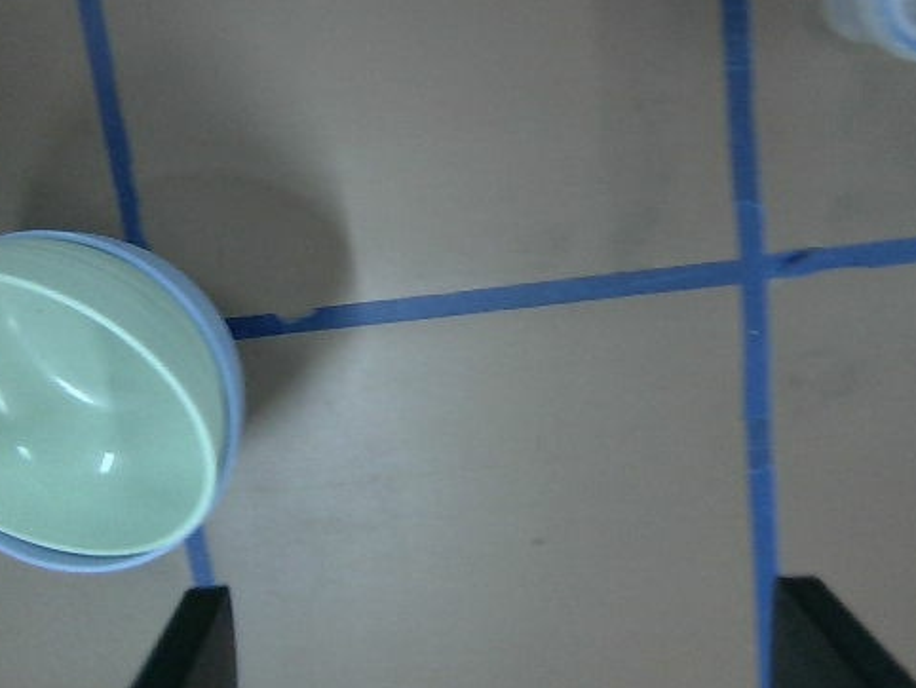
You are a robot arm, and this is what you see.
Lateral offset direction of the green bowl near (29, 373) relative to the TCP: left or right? left
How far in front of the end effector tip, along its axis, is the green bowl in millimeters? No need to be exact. 197
